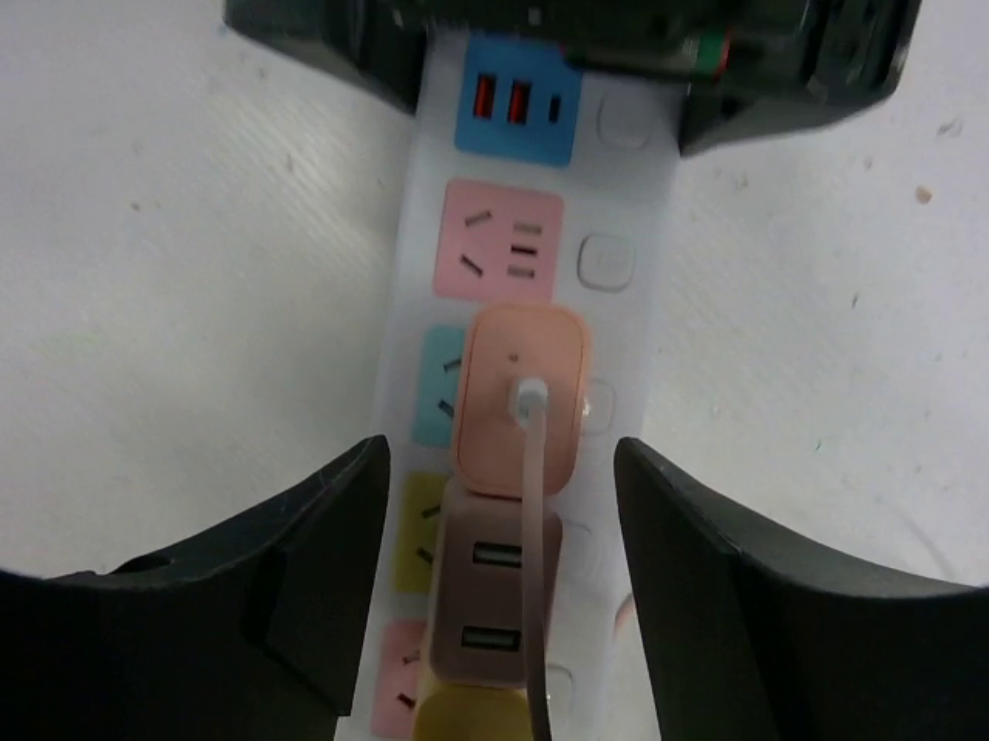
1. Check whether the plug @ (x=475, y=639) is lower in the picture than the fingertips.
yes
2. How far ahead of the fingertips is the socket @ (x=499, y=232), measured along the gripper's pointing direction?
6 cm
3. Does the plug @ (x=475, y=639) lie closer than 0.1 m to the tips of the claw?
yes
